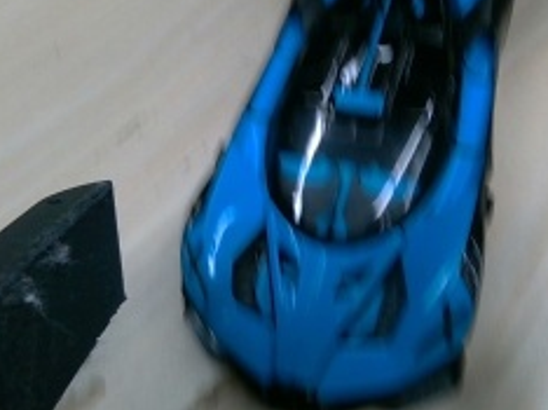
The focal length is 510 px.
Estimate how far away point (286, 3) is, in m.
0.191
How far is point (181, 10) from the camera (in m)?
0.196
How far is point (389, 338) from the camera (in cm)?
10.3
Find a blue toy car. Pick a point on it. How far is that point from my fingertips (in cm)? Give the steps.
Where the fingertips would meet: pixel (345, 202), depth ≈ 11.4 cm
Blue toy car: pixel (333, 237), depth ≈ 11.0 cm
Ahead = object depth − fingertip depth = 11.0 − 11.4 = -0.4 cm
Right of the fingertips ≈ -0.3 cm
Down from the fingertips ≈ 0.7 cm
Straight-line distance = √(ahead² + right² + down²) = √((-0.4)² + (-0.3)² + 0.7²) = 0.9 cm
